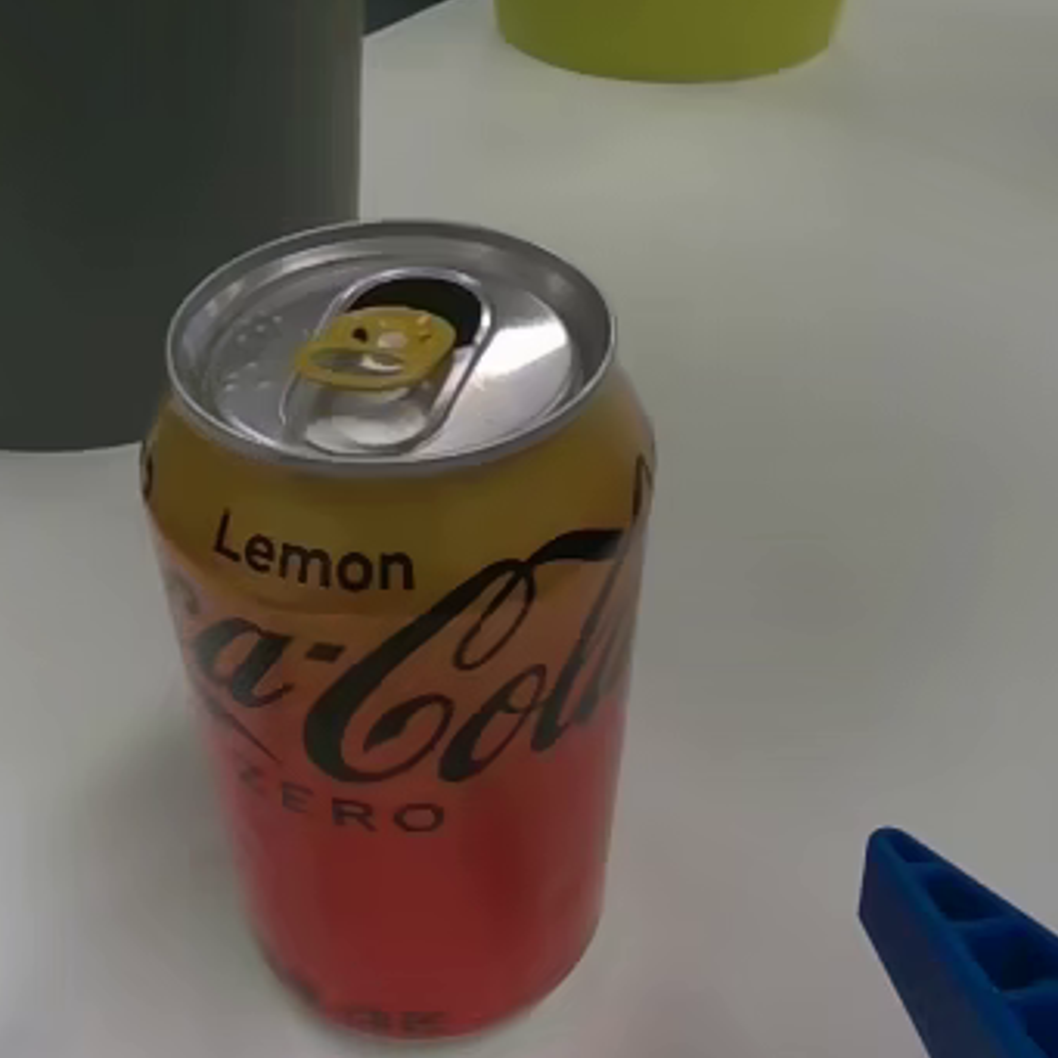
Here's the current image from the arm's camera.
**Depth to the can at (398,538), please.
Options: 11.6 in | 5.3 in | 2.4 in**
5.3 in

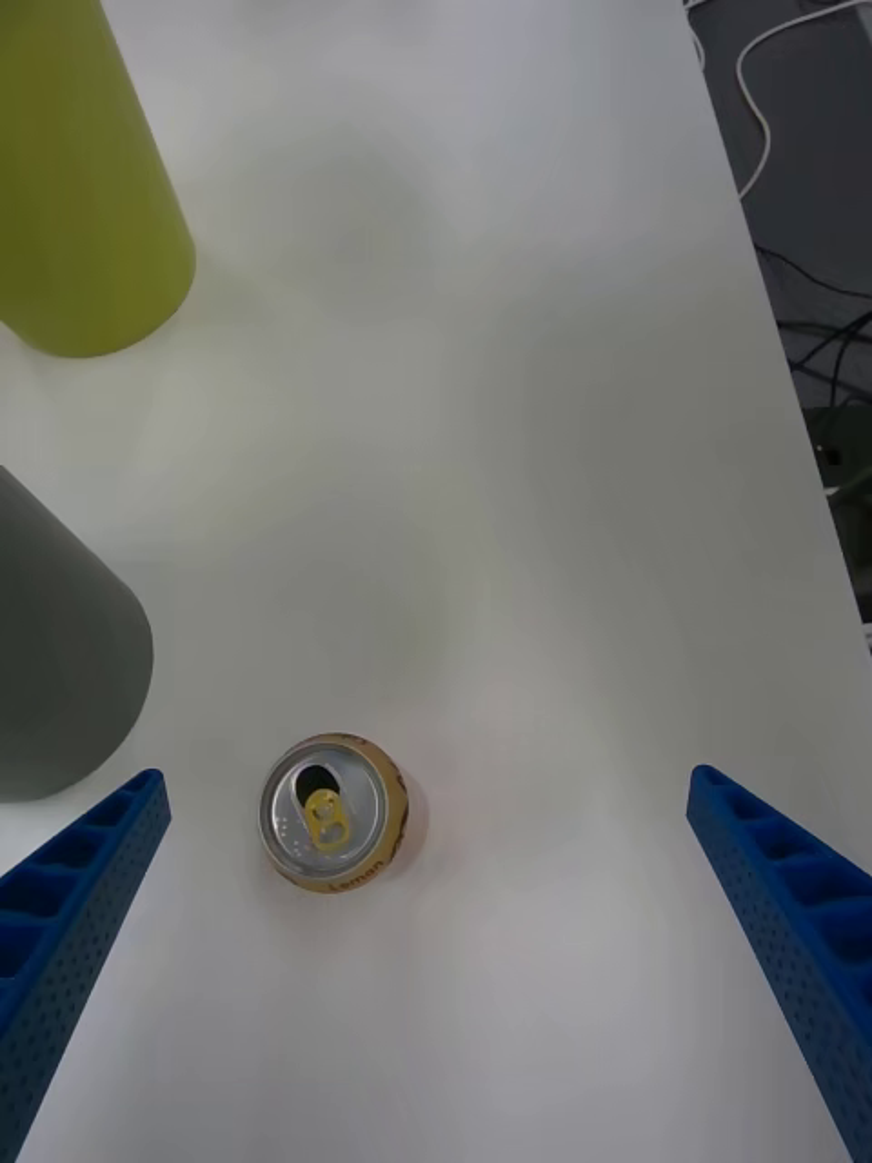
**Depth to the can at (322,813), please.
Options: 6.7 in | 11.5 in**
11.5 in

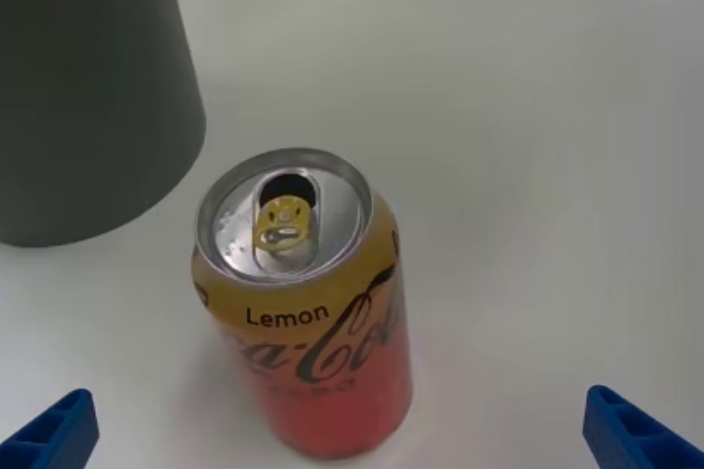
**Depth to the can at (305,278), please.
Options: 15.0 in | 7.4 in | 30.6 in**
7.4 in

